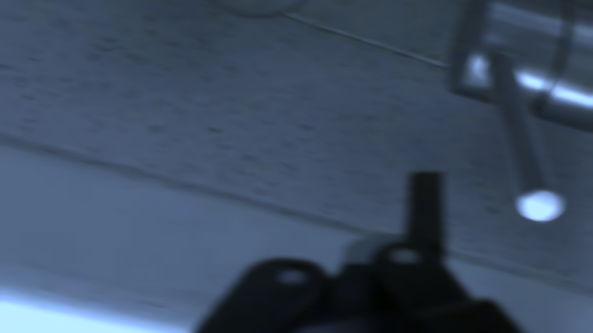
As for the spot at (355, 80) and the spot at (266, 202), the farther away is the spot at (355, 80).
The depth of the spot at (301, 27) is 32.5 cm.
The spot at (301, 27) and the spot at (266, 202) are 9.8 cm apart.
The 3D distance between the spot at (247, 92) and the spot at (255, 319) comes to 19.3 cm.
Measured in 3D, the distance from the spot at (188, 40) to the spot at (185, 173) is 6.8 cm.
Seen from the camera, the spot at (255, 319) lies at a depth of 10.8 cm.
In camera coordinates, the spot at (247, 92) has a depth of 29.3 cm.
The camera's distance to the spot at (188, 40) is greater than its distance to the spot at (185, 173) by 4.0 cm.
